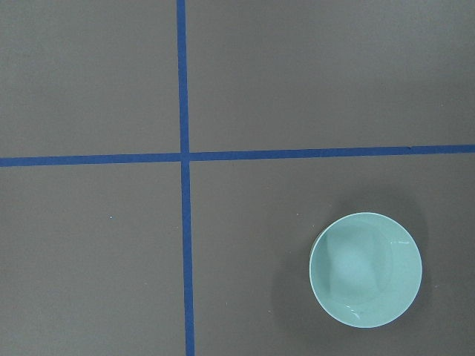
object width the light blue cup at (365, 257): 12 cm
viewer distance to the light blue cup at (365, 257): 41 cm
